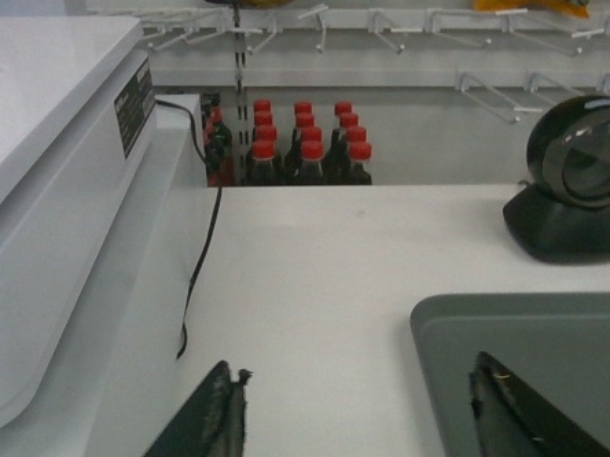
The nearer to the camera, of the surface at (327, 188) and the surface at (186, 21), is the surface at (327, 188).
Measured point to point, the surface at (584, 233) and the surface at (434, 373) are 0.213 m apart.
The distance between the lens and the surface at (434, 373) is 0.362 m.
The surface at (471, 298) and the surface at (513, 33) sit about 0.731 m from each other.
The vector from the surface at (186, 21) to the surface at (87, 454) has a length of 0.894 m.
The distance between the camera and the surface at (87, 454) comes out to 0.179 m.
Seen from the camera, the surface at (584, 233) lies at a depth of 0.477 m.
